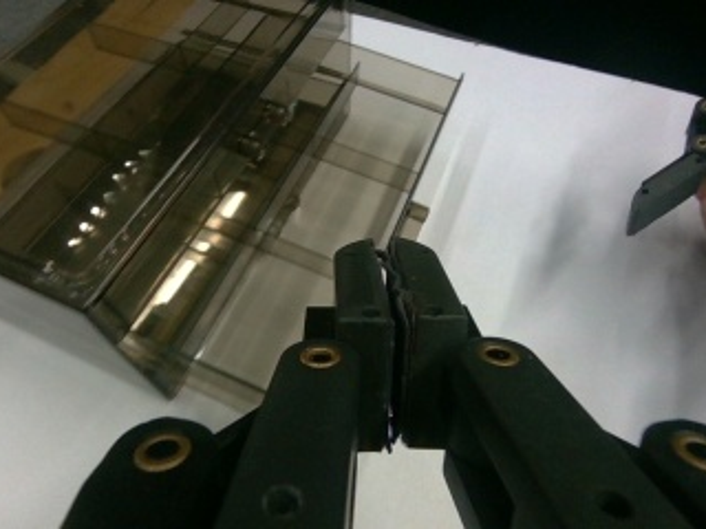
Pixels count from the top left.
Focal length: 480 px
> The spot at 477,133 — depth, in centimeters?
35.0 cm.
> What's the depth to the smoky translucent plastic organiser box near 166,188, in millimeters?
181 mm.
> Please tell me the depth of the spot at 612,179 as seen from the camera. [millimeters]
331 mm.
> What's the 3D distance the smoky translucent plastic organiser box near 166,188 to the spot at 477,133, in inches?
9.6 in.
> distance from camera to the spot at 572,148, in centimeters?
34.4 cm.
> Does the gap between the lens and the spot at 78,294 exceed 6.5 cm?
Yes.
